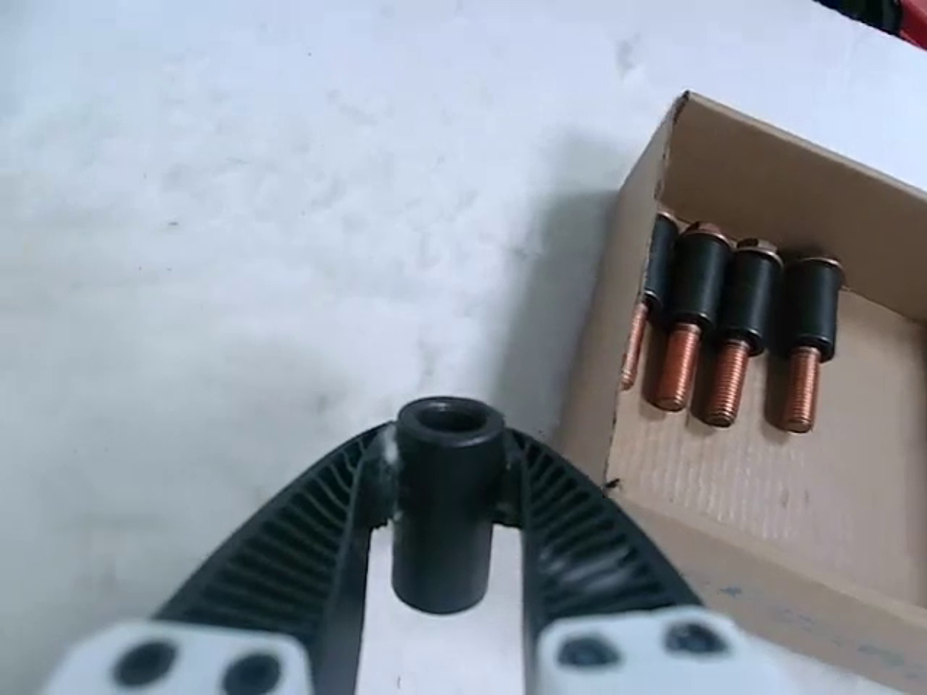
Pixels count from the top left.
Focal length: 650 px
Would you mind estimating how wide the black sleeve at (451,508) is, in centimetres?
~1.9 centimetres.
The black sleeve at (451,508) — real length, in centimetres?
~4.3 centimetres.
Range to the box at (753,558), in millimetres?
~160 millimetres.
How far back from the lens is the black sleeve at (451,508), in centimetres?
~12.2 centimetres.
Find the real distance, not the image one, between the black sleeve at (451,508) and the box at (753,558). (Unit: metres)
~0.085 metres.
